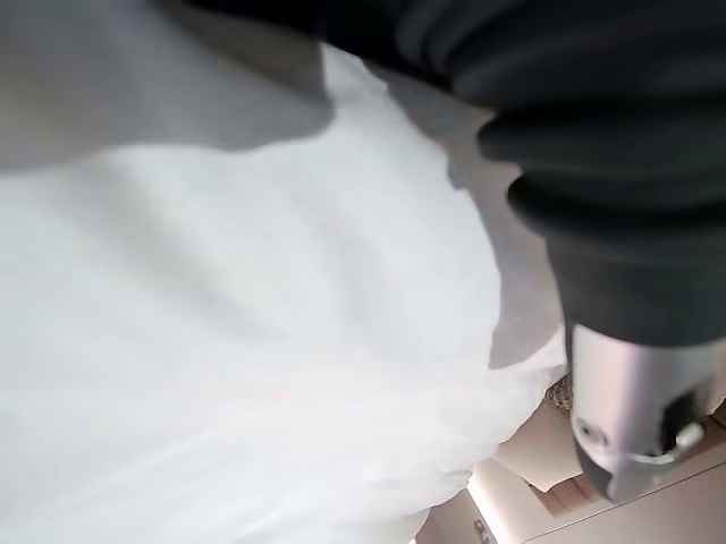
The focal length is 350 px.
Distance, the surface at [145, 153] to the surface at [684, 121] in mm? 113
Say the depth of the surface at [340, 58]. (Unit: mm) 91
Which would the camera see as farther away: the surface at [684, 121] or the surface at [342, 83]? surface at [342, 83]
